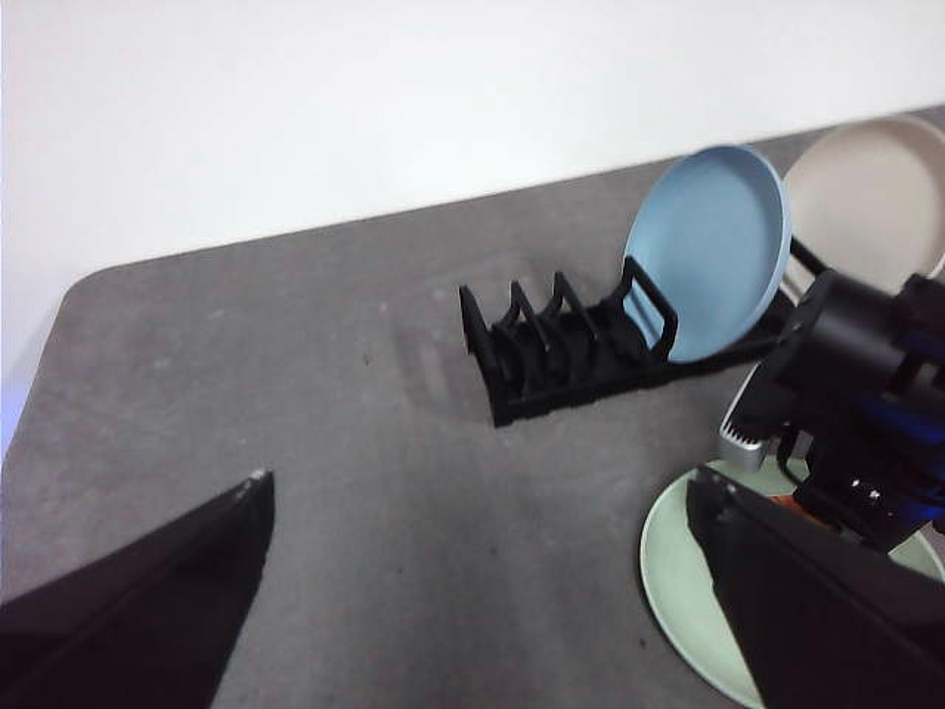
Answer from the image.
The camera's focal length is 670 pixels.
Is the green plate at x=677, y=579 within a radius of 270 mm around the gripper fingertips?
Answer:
no
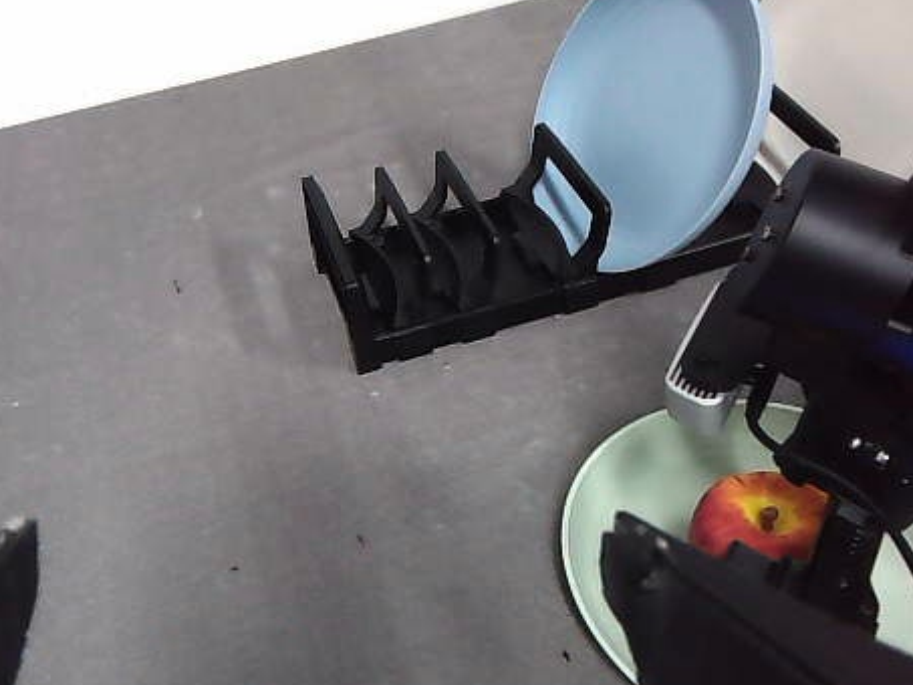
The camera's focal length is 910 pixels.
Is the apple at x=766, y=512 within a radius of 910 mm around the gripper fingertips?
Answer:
yes
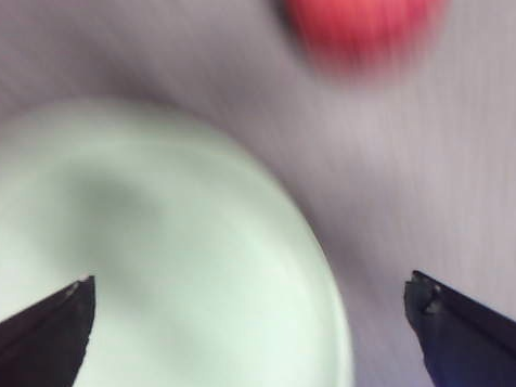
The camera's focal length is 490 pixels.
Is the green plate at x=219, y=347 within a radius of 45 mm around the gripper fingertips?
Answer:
no
